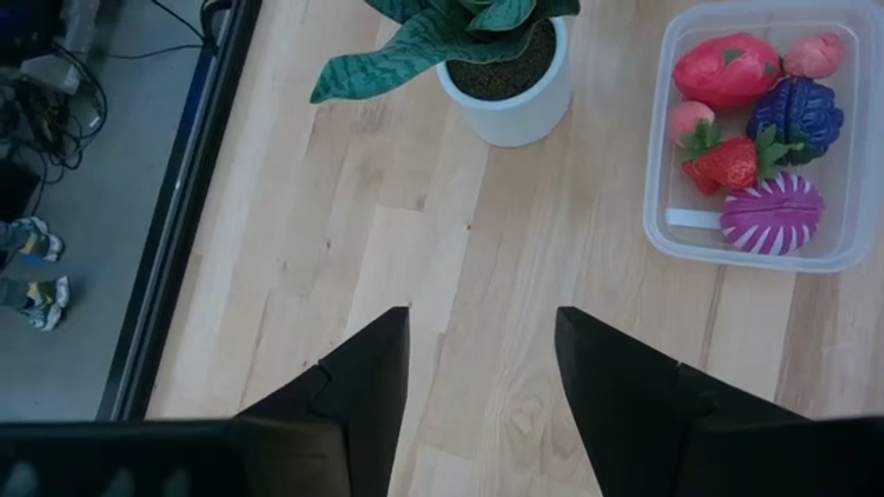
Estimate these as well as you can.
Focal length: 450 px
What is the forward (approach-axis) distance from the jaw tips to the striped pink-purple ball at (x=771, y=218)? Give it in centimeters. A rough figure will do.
17 cm
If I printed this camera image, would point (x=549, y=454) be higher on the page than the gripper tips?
No
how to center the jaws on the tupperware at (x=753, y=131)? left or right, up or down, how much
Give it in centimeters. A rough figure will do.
Right 19 cm and up 3 cm
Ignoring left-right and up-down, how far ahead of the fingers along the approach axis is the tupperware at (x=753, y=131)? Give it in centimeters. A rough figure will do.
21 cm
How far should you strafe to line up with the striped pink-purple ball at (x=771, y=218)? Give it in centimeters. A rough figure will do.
Right 19 cm
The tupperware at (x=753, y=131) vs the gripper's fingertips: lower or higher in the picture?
Higher
